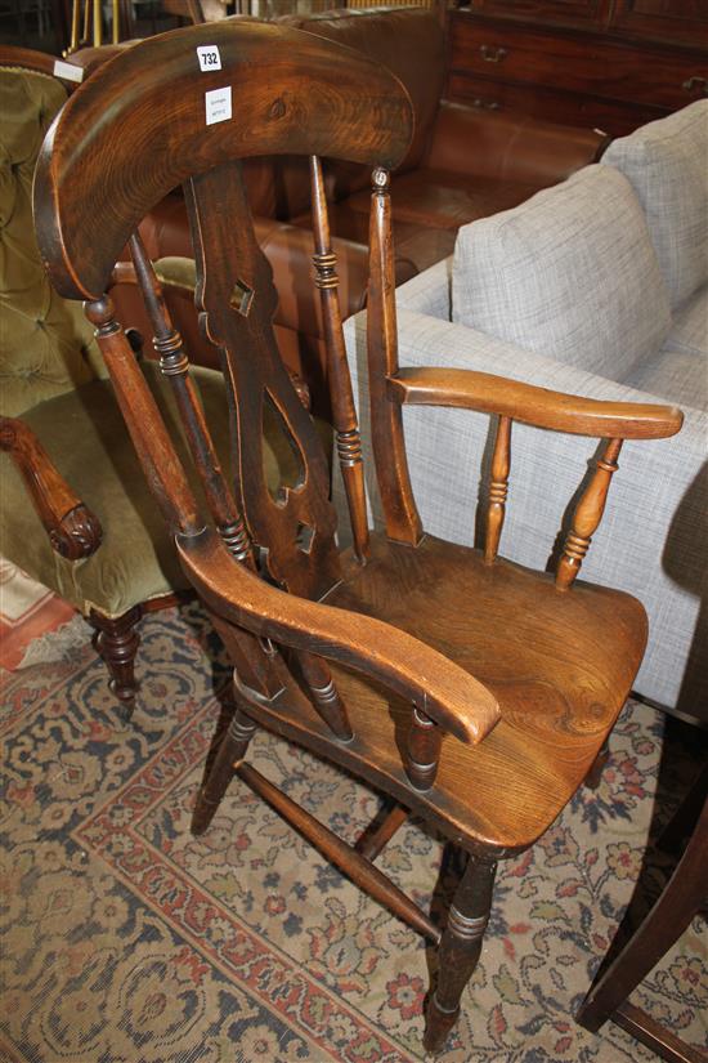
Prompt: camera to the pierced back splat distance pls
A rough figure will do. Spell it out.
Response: One hundred forty-four centimetres

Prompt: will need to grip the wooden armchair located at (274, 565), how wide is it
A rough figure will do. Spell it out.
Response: Sixty-one centimetres

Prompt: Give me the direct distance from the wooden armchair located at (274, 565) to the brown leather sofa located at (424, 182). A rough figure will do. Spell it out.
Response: Two hundred twelve centimetres

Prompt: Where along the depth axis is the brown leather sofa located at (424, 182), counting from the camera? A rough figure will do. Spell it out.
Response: Three hundred thirty-four centimetres

